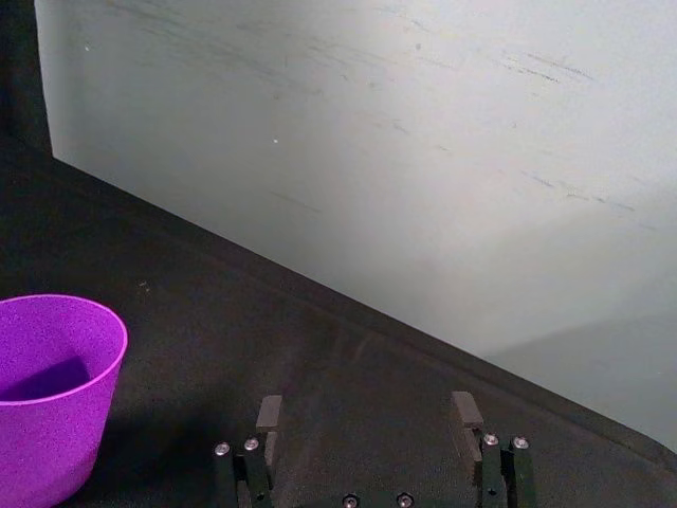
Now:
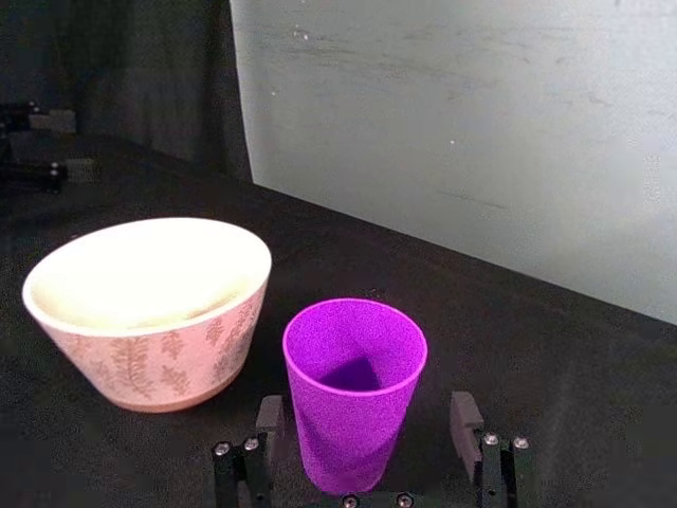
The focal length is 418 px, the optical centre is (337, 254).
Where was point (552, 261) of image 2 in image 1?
[354, 266]
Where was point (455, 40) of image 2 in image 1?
[284, 42]
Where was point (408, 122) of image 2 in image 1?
[234, 113]
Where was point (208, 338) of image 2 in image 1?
out of view
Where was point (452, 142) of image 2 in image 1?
[274, 141]
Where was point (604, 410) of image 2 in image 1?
[340, 406]
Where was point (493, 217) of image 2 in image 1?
[307, 220]
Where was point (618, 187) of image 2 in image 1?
[409, 206]
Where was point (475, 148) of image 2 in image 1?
[295, 151]
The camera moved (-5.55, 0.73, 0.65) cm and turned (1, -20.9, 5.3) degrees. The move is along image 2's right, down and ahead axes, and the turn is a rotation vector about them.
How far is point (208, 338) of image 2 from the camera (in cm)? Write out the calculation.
In image 1: out of view, so can't triangulate
Depth by eye ≈ 21.1 cm
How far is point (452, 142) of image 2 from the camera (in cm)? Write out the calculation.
In image 1: (274, 141)
Lens distortion: small
Corrected for the turn = (274, 141) rotated by (-1, 20.9, -5.3) degrees = (418, 147)
Disparity in x = 418 - 452 = -34 px
Pixels from centre = 418 - 337 = 81 px
Depth = (focal length * move right - pixels from centre * move ahead) / disparity = (418 * (-5.55) - 81 * 0.65) / (-34) = (-2319.9 - 52.65) / (-34) = -2372.55 / (-34) = 69.8 cm
